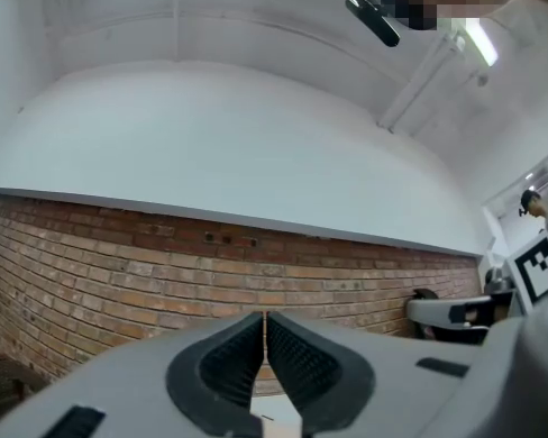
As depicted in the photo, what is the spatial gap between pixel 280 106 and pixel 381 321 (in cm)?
148.0

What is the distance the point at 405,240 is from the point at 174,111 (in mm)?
1530

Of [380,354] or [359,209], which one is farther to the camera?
[359,209]

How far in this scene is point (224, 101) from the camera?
3.101ft

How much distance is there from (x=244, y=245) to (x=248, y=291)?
0.636ft

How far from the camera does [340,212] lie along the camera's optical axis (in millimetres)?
774

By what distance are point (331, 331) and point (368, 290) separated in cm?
90.4

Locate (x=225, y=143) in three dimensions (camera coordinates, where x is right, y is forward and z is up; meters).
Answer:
(-0.234, 0.766, 0.373)

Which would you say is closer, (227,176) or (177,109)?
(227,176)

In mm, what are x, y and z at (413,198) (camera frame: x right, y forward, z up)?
(1083, 1112, 169)

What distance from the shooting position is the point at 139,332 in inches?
16.70

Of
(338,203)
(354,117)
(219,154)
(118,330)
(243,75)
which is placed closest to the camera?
(118,330)

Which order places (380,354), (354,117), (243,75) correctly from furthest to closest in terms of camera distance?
(354,117) → (243,75) → (380,354)

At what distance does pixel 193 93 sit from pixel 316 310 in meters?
1.453

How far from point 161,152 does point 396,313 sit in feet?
4.825

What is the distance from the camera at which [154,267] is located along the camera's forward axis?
55.1cm

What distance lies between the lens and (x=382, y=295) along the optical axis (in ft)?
2.593

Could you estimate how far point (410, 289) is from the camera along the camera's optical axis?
0.872 m

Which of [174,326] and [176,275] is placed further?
[176,275]

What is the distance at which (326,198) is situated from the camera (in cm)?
78.7

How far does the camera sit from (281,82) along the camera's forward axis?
134.2 centimetres

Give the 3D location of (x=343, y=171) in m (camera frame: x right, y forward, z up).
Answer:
(0.401, 0.933, 0.277)

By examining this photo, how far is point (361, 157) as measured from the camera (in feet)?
3.537
